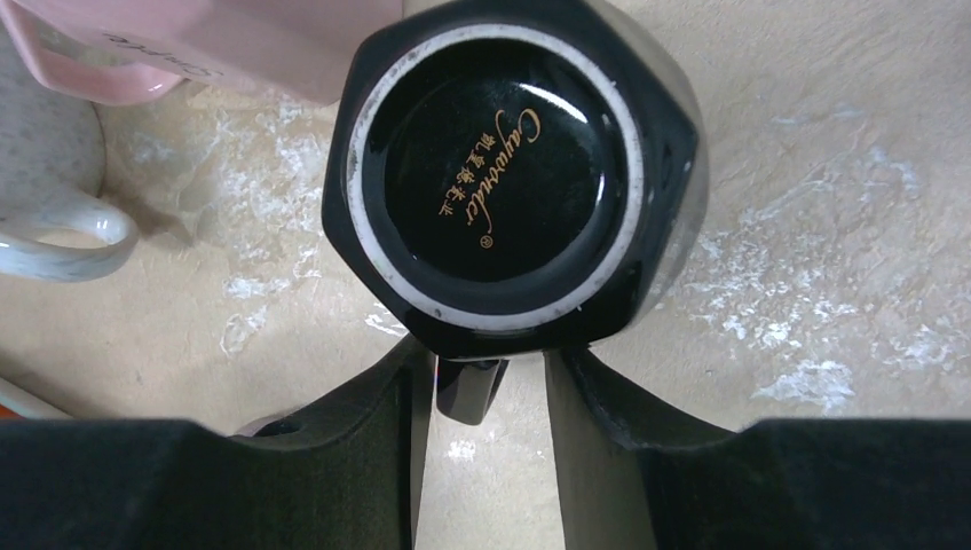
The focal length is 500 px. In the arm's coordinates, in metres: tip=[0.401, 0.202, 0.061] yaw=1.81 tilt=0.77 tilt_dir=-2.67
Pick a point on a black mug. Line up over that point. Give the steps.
Black mug: pixel (516, 183)
Spot straight below the gripper: (489, 333)
Gap right in the image ≈ 0.015 m
Gap up in the image ≈ 0.042 m
Image right, in the arm's axes = (cos(yaw), sin(yaw)) = (cos(1.81), sin(1.81)) = (-0.237, 0.972)
Image up, in the arm's axes = (-sin(yaw), cos(yaw)) = (-0.972, -0.237)
Move = gap right × image right + gap up × image up = 0.015 × (-0.237, 0.972) + 0.042 × (-0.972, -0.237) = (-0.044, 0.005) m
Goal = tip + move = (0.401, 0.202) + (-0.044, 0.005) = (0.357, 0.207) m
Length of the move = √((-0.044)² + 0.005²) = 0.044 m
Lined up already (within 0.02 m)? 0.044 ≥ 0.02, so no
